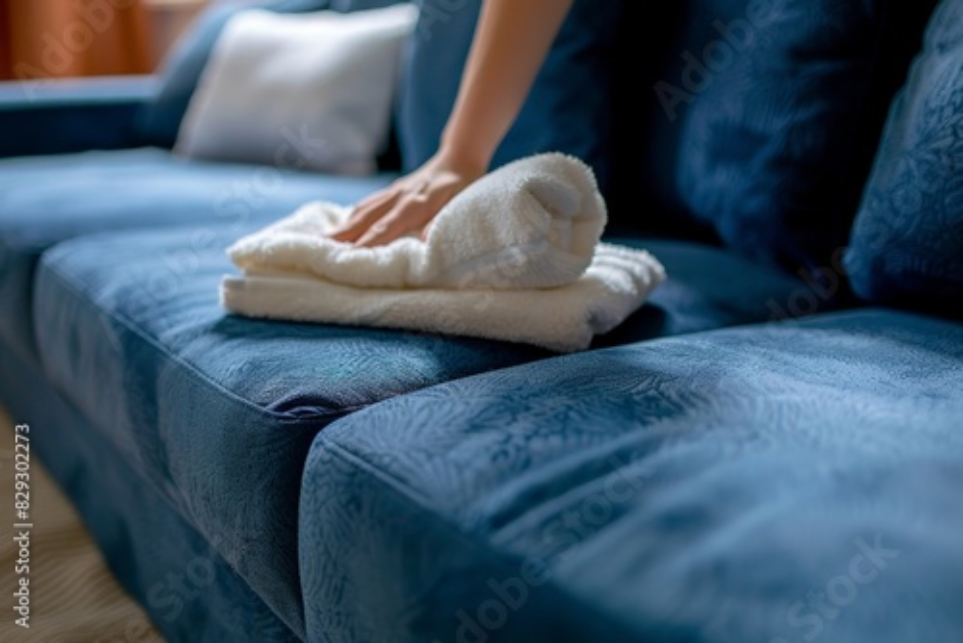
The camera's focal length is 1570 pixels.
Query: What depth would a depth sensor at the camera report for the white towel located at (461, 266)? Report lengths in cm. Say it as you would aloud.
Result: One hundred forty-seven centimetres
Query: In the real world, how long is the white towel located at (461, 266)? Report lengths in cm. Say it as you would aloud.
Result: Forty centimetres
